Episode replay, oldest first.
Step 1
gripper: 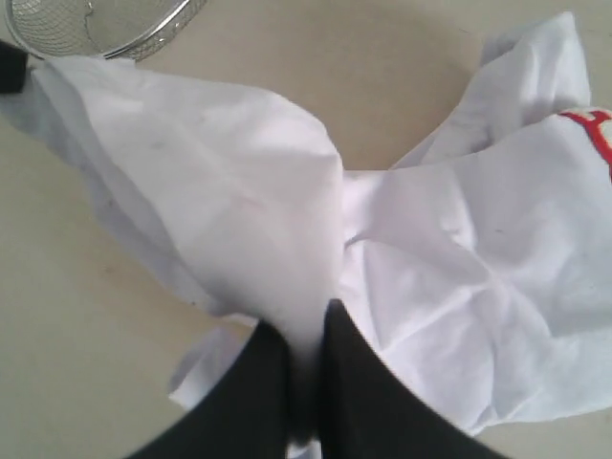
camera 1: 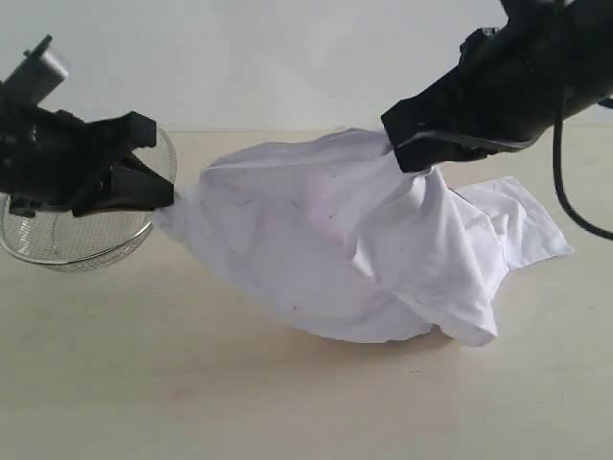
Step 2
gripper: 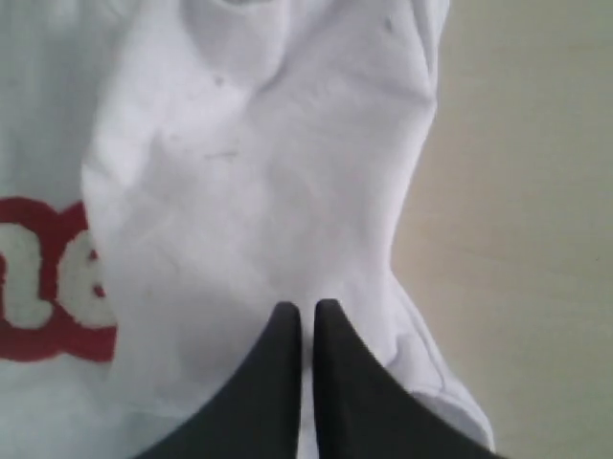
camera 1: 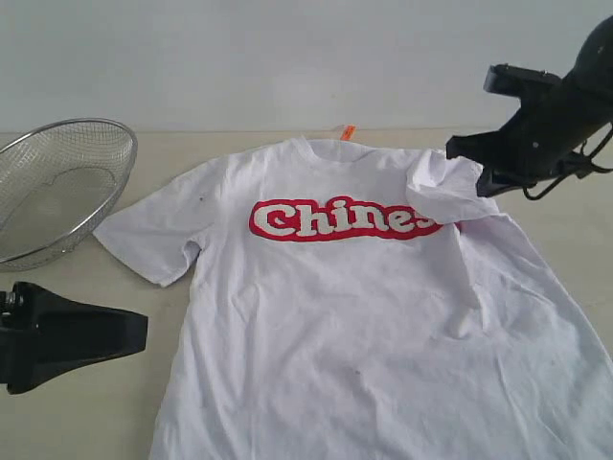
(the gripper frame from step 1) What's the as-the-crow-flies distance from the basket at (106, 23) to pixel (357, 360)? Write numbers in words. forty-five centimetres
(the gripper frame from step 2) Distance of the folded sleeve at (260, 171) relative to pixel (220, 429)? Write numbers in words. twelve centimetres
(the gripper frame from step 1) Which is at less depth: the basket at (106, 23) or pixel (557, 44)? pixel (557, 44)
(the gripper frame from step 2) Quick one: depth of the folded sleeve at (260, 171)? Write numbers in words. eighteen centimetres
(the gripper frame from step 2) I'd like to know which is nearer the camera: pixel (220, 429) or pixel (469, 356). pixel (220, 429)
